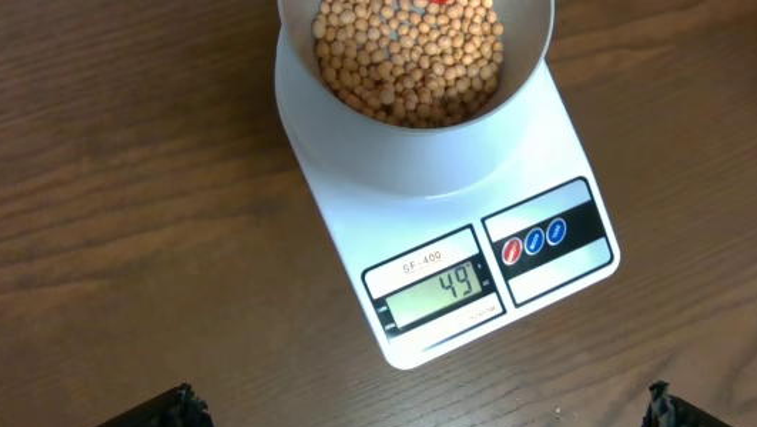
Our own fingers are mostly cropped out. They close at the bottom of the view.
side shift to align with the display at 446,290 = 0.4 in right
fingertip distance (the scale at 424,263) = 6.4 in
the display at 446,290 forward separation from the gripper tips along the gripper's pointing direction = 6.1 in
